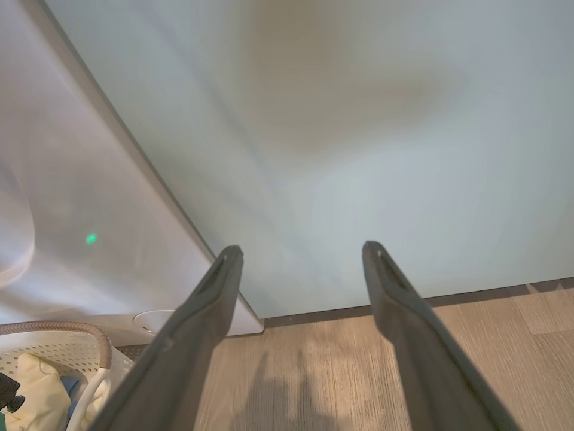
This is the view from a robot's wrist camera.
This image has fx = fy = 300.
Q1. How far off is the point at 350,267 from whoever took this picture?
A1. 0.315 m.

Q2. Please report the distance between the lens and the point at 287,371.
A2. 0.432 m.

Q3. Compute the depth of the point at 344,242 in camera coordinates.
A3. 0.280 m.

